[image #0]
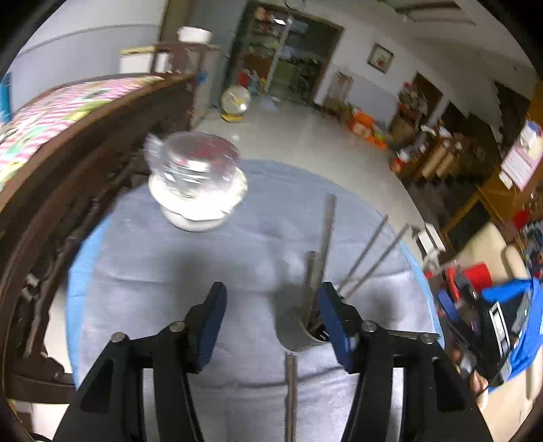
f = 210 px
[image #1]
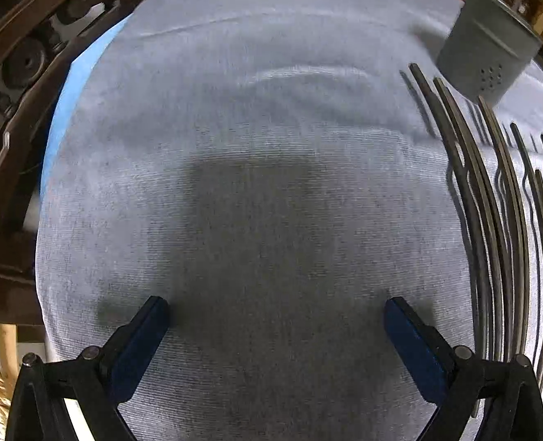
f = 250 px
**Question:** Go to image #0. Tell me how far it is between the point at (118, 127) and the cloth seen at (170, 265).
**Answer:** 12.5 in.

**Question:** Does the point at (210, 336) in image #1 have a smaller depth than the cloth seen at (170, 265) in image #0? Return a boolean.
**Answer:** True

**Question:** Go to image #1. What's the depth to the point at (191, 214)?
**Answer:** 4.5 in.

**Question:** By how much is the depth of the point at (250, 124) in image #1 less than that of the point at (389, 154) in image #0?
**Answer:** 133.4 in.

